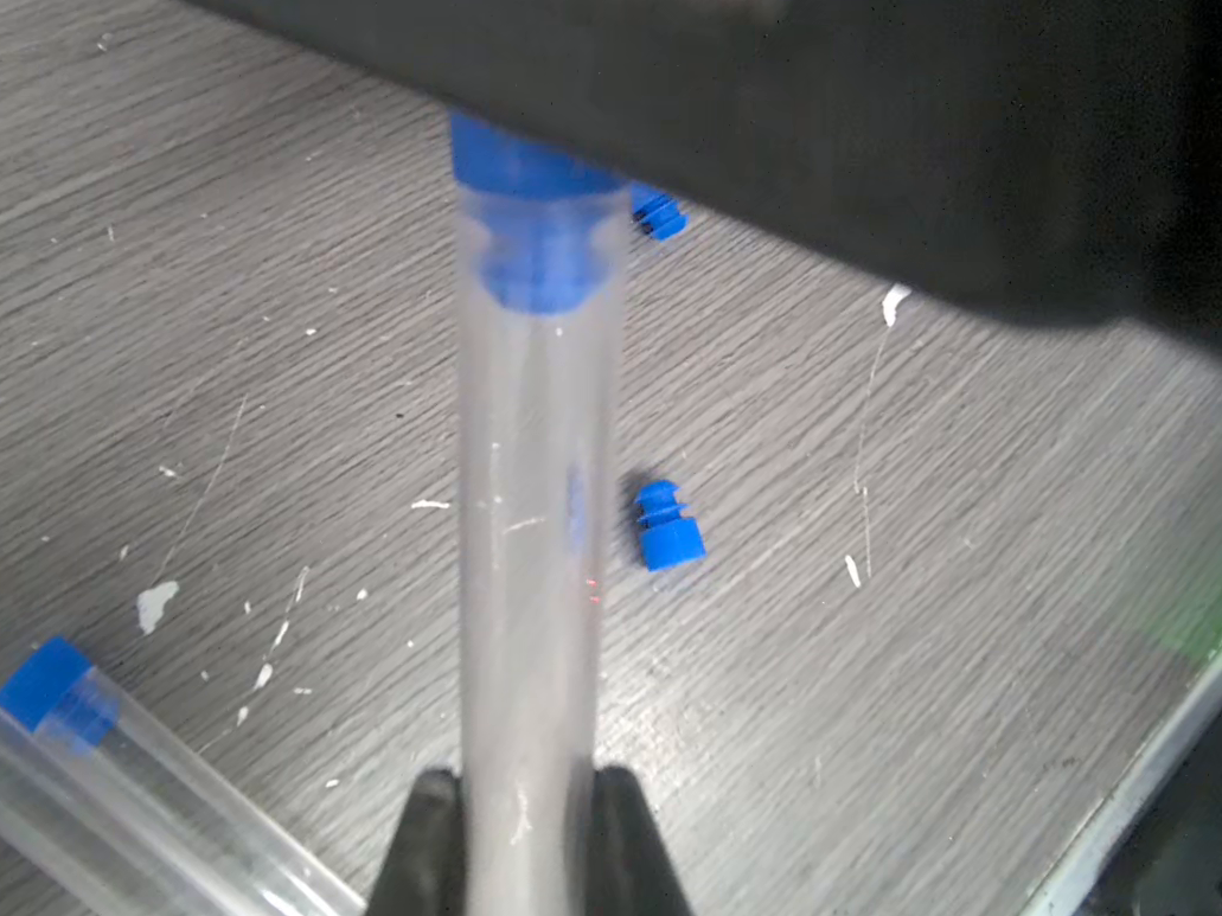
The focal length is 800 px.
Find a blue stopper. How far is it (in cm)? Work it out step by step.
Location: (51, 687)
Edge pixels: (23, 664), (105, 736)
Size in the image = √((105 - 23)² + (736 - 664)²) = 109 px
Real size ≈ 2.2 cm
Distance = focal length · real size / size in the image = 800 · 2.2 / 109 = 16.1 cm
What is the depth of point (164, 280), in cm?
19.4
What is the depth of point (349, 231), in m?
0.21
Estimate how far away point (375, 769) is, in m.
0.18
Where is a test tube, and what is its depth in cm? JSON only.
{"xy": [106, 841], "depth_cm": 16.5}
